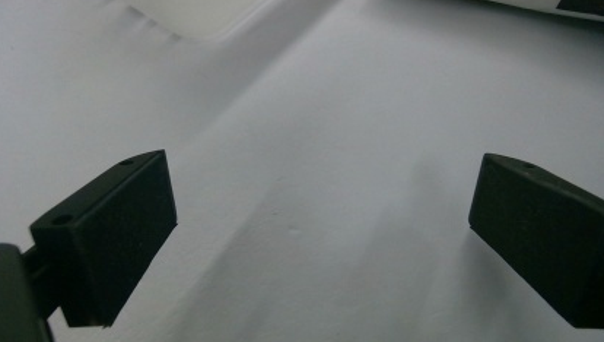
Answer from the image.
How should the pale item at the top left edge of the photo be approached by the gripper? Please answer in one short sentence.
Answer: Move towards it slowly and bring it fully into view before attempting a grasp.
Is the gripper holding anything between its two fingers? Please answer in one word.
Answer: No
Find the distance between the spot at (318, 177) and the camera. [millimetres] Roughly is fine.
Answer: approximately 131 millimetres
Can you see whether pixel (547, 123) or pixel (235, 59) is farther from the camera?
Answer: pixel (235, 59)
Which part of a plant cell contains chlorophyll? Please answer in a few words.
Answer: The chloroplasts
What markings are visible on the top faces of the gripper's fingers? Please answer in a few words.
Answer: Small round holes
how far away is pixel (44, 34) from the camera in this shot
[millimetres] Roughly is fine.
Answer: approximately 205 millimetres
